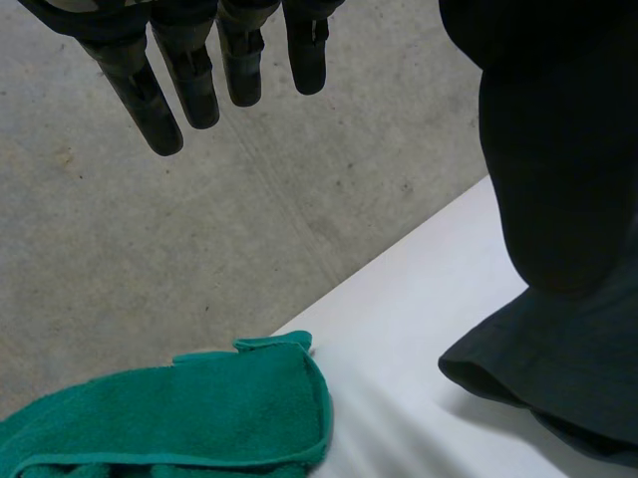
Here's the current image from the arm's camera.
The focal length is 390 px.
[request] Which one is closer up, the surface at 424,463 or the surface at 392,323?
(A) the surface at 424,463
(B) the surface at 392,323
[reply] (A)
[request] Let me know the depth of the surface at 316,358.
(A) 26 cm
(B) 7 cm
(C) 13 cm
(D) 49 cm
[reply] (D)
[request] I'd like the distance from the camera to the surface at 16,123.
(A) 55 cm
(B) 98 cm
(C) 309 cm
(D) 174 cm
[reply] (A)
[request] Depth reading at the surface at 340,99?
(A) 70 cm
(B) 17 cm
(C) 35 cm
(D) 141 cm
[reply] (A)
[request] Is the separation between the surface at 403,46 and the camera under 170 cm?
(A) Yes
(B) No
[reply] (A)
[request] Not the pixel distance, the real one: how far is the surface at 340,99 from the surface at 16,123?
(A) 50 cm
(B) 94 cm
[reply] (A)
[request] If I'm looking through this camera, how far away is the surface at 290,234?
(A) 100 cm
(B) 68 cm
(C) 146 cm
(D) 46 cm
[reply] (B)
